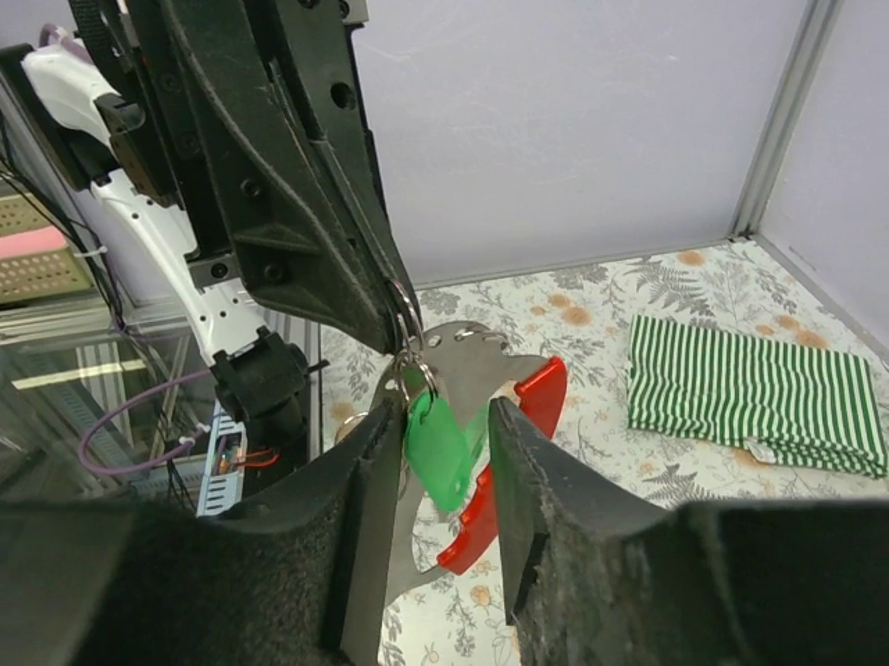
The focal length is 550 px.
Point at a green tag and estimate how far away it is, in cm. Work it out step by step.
Pixel: (436, 451)
Endpoints: (410, 466), (465, 438)
Size in the image = sqrt((465 - 410)^2 + (466 - 438)^2) = 62 px
Real size: about 1.7 cm
Depth = focal length * real size / size in the image = 550 * 1.7 / 62 = 15.1 cm
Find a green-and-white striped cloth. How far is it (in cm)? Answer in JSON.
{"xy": [792, 403], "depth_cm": 61.5}
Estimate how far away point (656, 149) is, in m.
0.812
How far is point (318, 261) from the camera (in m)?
0.164
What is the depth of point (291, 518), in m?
0.070
